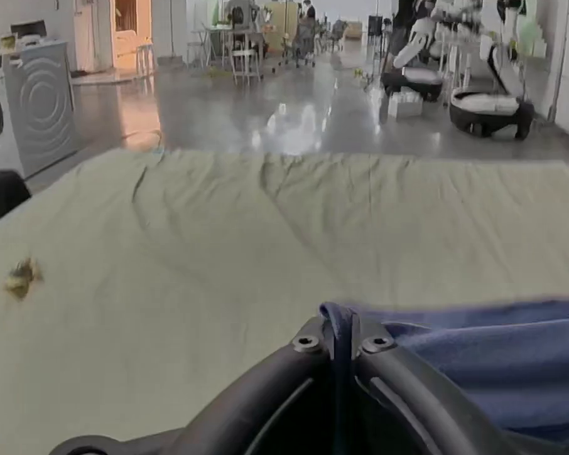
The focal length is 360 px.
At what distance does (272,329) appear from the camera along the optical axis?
0.490 metres

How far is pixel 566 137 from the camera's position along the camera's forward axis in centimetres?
254.2

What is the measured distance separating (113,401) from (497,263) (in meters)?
0.632

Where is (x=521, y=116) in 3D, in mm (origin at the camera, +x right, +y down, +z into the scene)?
(1923, -857, 2372)

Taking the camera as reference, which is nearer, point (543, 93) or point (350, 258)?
point (350, 258)

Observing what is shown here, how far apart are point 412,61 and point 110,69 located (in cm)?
573.2

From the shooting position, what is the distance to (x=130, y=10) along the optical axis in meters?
6.061

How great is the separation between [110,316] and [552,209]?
3.090 feet

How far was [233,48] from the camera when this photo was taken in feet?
17.313

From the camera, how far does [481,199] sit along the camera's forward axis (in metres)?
0.771

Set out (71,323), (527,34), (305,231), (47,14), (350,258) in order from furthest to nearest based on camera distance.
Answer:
(47,14) > (527,34) > (305,231) > (350,258) > (71,323)

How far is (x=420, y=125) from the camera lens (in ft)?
9.566

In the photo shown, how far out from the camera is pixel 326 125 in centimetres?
308.5

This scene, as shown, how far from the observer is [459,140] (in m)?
2.542

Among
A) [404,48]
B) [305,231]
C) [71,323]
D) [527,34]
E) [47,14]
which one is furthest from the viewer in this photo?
[47,14]

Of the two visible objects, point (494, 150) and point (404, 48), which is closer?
point (494, 150)

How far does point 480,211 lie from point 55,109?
262.9 cm

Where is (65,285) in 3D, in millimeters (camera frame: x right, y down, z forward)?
(-384, 113, 559)

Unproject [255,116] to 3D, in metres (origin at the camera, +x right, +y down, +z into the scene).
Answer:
(-0.301, -1.090, 3.437)

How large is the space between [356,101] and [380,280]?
362.6 centimetres

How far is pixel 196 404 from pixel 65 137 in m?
2.586

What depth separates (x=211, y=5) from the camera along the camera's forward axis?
20.686ft

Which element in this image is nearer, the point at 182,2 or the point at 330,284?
the point at 330,284
